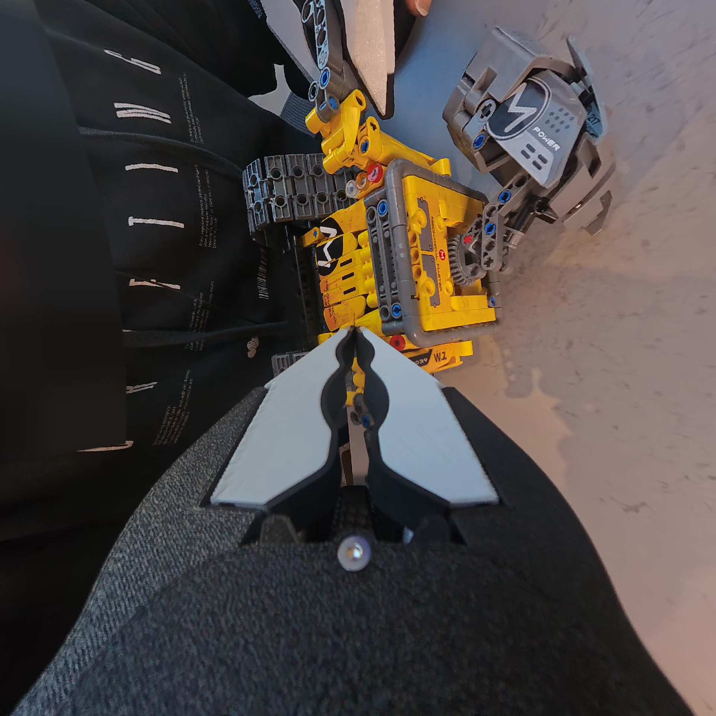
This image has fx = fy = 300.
hey which is further back, point [490, 401] or point [492, 434]
Answer: Point [490, 401].
please estimate depth for point [140, 316]
Roughly is fine.
Answer: About 0.21 metres.
Checking: how far is point [168, 165] from point [256, 675]? Roughly is fine.
Answer: About 0.28 metres.
What distance separates point [584, 0] from point [140, 316]? Roughly is fine.
Answer: About 0.31 metres.
How far are point [492, 434] and point [490, 401] from each other? Roughly is fine.
Answer: About 0.15 metres.
Please identify which of point [256, 675] and point [168, 165] is nearest the camera.
Answer: Point [256, 675].
What is the distance between the camera and point [584, 0]? Roughly is fine.
Answer: About 0.15 metres.
